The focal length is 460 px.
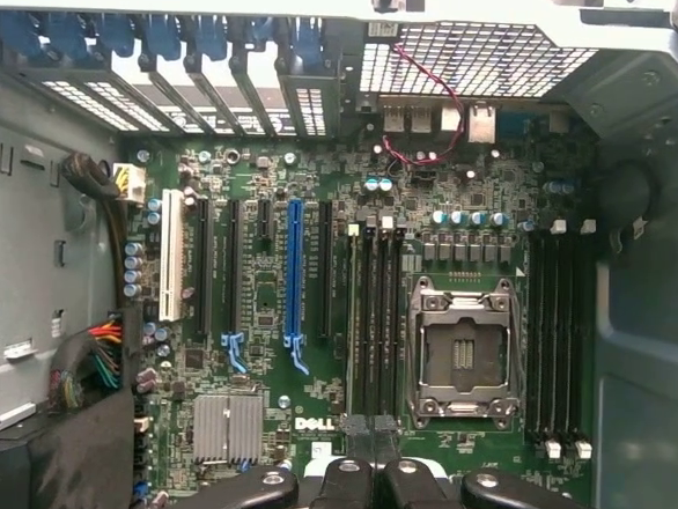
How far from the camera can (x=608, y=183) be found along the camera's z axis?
29.8 centimetres

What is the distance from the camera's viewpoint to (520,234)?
31.3 centimetres

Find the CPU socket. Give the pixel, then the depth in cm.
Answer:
[463, 355], 30.9 cm

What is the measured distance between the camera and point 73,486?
0.224 meters

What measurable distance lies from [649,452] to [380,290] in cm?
18.3

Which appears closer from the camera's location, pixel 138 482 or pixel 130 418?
pixel 130 418

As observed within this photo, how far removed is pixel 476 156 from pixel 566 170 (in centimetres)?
6.5

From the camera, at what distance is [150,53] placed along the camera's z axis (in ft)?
0.663

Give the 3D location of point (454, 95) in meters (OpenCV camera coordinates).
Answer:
(0.066, -0.092, 0.261)

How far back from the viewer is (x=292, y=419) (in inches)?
12.26

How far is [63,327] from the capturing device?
0.841 feet

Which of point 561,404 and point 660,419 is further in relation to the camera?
point 561,404

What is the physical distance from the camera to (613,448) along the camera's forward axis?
28.9 centimetres

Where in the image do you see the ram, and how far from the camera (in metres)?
(354, 321), 0.310 metres

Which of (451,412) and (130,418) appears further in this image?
(451,412)

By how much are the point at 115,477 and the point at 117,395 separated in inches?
1.85

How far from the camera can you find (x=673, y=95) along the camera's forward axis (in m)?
0.200

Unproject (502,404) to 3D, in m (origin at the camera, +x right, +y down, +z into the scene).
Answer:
(0.111, 0.102, 0.306)

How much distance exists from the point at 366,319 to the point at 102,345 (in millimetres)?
165
